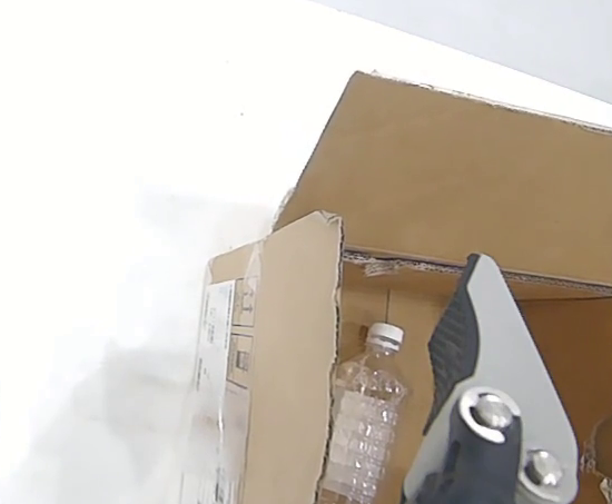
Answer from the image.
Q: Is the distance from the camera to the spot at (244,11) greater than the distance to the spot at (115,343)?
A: Yes
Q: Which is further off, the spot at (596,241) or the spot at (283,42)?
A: spot at (283,42)
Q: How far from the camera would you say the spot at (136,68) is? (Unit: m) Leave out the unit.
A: 0.473
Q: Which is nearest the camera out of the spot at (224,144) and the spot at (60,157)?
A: spot at (60,157)
